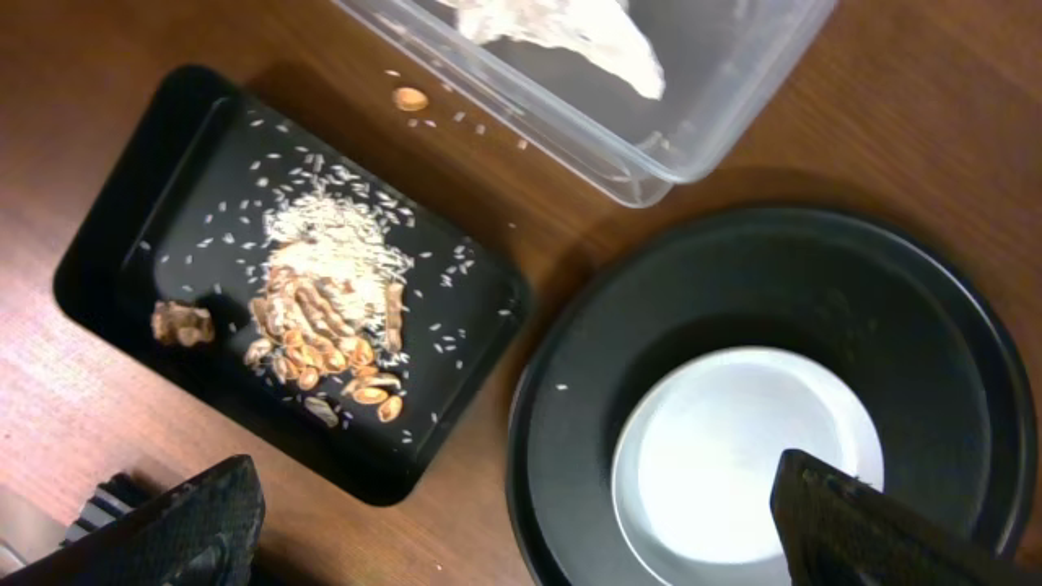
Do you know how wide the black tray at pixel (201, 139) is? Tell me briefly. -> It measures about 190 millimetres.
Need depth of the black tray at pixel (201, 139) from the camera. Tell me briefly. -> I'd say 366 millimetres.
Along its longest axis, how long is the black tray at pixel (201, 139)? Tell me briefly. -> I'd guess 273 millimetres.
